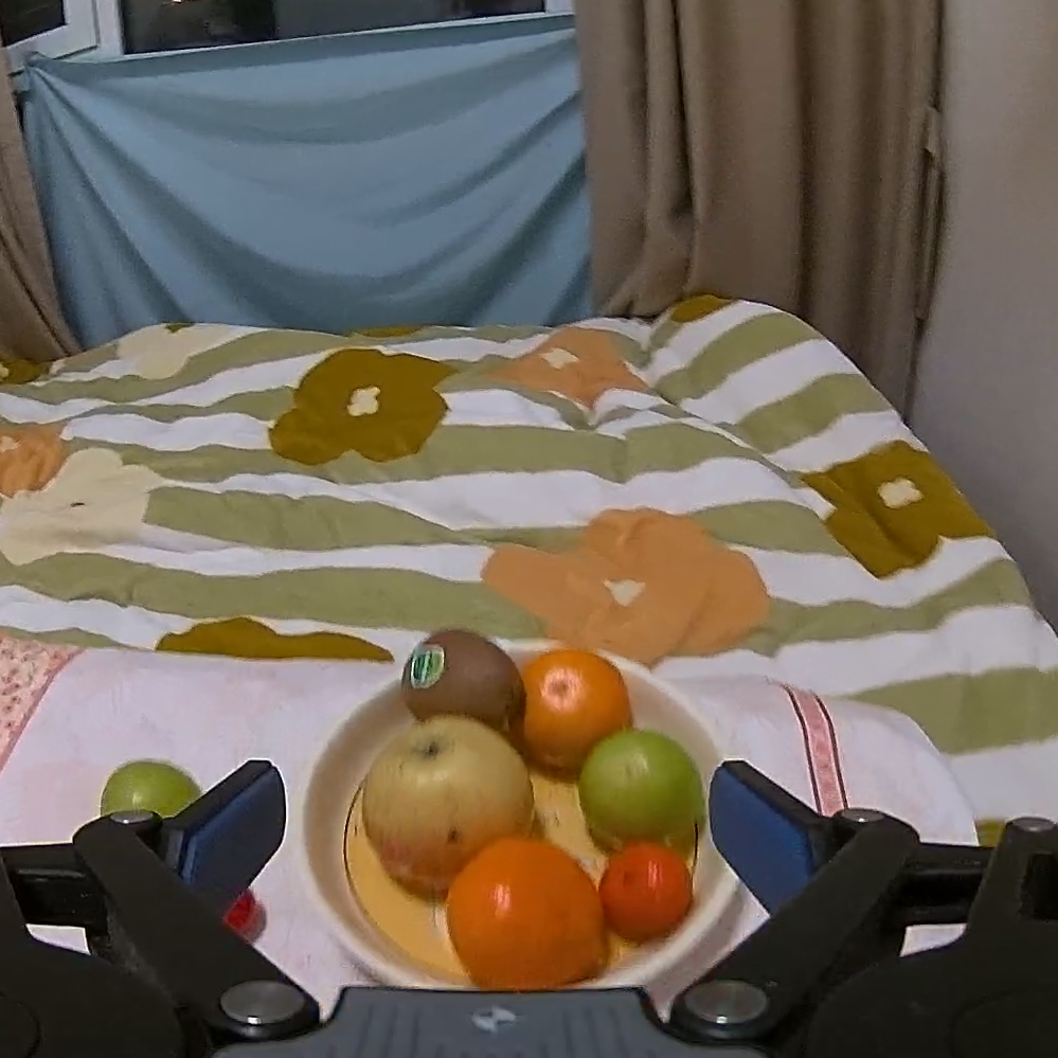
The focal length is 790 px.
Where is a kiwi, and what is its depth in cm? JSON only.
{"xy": [462, 674], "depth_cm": 35.5}
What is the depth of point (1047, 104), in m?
0.728
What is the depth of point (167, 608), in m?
0.817
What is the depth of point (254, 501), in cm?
91.4
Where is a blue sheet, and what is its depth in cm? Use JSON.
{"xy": [311, 168], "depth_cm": 136.1}
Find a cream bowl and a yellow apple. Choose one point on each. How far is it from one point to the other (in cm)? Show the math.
Cream bowl: at (327, 783), depth ≈ 35.6 cm
Yellow apple: at (446, 790), depth ≈ 30.4 cm
Gap across the image ≈ 6.0 cm
Depth gap = 35.6 − 30.4 = 5.2 cm
Straight-line distance = √(gap across the image² + depth gap²) = √(6.0² + 5.2²) = 7.9 cm
